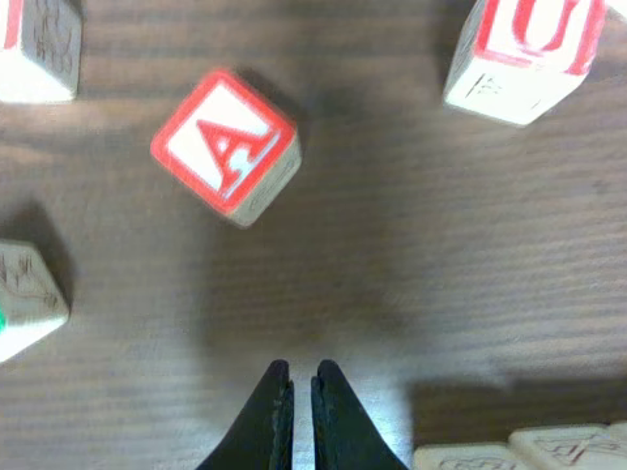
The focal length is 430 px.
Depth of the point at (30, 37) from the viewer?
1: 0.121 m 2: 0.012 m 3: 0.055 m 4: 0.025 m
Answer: 1: 0.121 m
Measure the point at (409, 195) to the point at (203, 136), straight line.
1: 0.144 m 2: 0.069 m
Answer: 2: 0.069 m
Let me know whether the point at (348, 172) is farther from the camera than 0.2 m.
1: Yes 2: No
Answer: 2: No
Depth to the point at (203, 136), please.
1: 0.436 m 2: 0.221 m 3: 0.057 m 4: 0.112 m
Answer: 4: 0.112 m
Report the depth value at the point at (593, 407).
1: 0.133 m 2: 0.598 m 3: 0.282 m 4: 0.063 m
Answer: 1: 0.133 m
